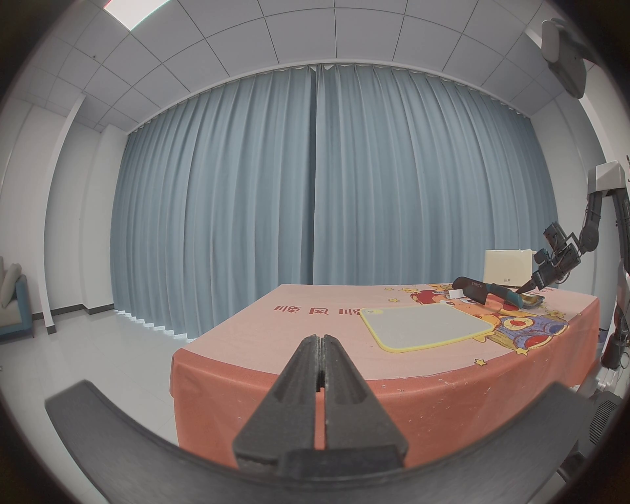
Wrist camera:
The Euclidean distance from the surface at column 409, row 248 to the surface at column 372, row 247 measures 0.29 m.
The surface at column 330, row 180 lies at a distance from the surface at column 218, row 205 of about 0.95 m.
The estimated distance from the surface at column 407, row 122 to the surface at column 250, row 283 is 1.92 m.
The depth of the surface at column 372, row 247 is 1.18 m.
The scene depth at the surface at column 407, row 122 is 1.19 m.
The image puts the surface at column 409, row 248 at a depth of 1.18 m.
The scene depth at the surface at column 250, row 283 is 1.28 m.
